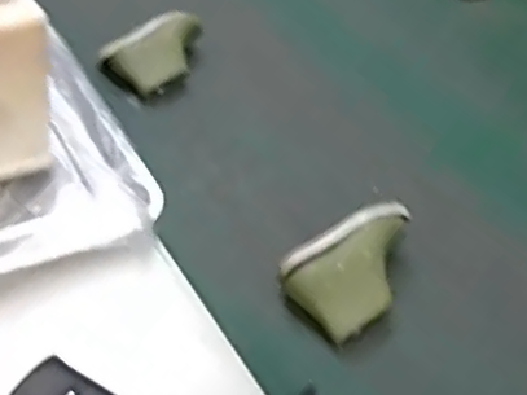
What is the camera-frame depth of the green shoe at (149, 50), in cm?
97.6
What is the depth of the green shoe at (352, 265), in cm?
73.3
